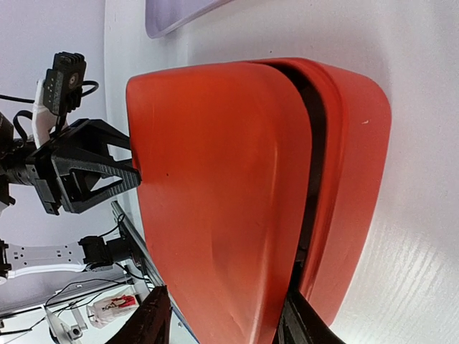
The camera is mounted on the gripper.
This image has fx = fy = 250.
Q1. Needed: the hand-frame displacement taking the fingertips to the pale lilac tray at (x=166, y=14). Measure in centimeters.
A1. Left by 6.4 cm, up by 14.6 cm, forward by 24.3 cm

